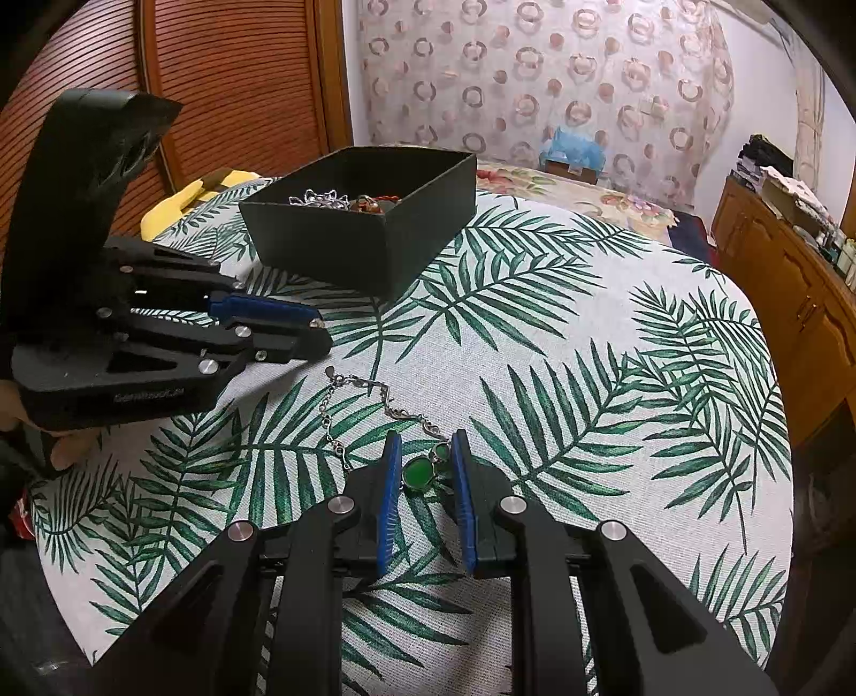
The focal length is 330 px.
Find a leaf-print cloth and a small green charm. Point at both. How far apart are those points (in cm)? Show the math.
Leaf-print cloth: at (595, 361), depth ≈ 15.5 cm
Small green charm: at (417, 474), depth ≈ 12.1 cm
Gap across the image ≈ 10.1 cm
Depth gap = 15.5 - 12.1 = 3.4 cm
Distance = √(gap across the image² + depth gap²) = √(10.1² + 3.4²) = 10.7 cm
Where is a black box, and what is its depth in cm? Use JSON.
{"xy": [375, 255], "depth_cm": 16.4}
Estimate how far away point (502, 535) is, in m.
0.07
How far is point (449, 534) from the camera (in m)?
0.11
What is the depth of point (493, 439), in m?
0.13
